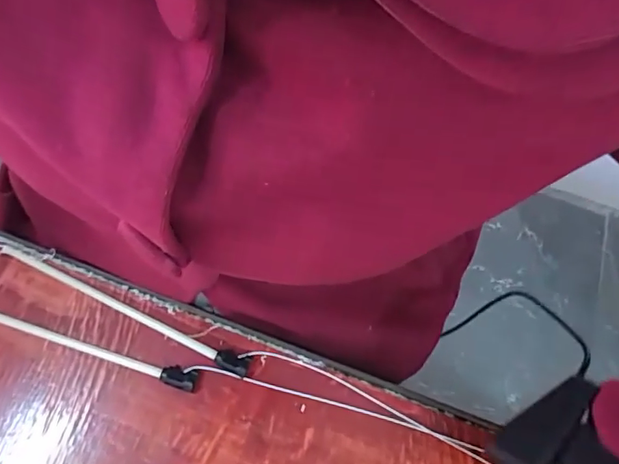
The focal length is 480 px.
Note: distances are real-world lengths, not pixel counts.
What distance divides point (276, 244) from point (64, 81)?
0.347 ft

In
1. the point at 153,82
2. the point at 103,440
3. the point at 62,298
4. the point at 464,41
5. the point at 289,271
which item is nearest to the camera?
the point at 464,41

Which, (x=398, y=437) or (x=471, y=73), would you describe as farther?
(x=398, y=437)

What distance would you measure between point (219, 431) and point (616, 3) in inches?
11.82

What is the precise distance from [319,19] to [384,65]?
24mm

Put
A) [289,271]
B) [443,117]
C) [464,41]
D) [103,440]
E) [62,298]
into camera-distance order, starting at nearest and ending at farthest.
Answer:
1. [464,41]
2. [443,117]
3. [289,271]
4. [103,440]
5. [62,298]

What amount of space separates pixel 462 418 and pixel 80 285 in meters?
0.283

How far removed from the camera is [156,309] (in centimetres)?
33.7

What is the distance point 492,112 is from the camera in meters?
0.141

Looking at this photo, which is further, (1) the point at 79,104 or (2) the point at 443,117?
(1) the point at 79,104

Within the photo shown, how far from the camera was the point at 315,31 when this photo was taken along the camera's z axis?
0.465 ft

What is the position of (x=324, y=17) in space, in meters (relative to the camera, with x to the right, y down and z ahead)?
(0.004, -0.064, 0.139)

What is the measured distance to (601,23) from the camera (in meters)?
0.109

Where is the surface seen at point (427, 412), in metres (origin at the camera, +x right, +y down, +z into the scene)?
(0.079, 0.122, 0.332)

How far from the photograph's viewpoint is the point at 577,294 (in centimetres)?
109.1

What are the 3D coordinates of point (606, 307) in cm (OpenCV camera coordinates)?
(64.7, 16.3, 108.4)

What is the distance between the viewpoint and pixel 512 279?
1.081 meters

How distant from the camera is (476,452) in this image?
31.9 centimetres

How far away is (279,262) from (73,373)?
193 mm

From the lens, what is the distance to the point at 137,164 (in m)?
0.174

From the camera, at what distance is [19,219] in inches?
15.95

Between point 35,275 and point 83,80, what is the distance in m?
0.225
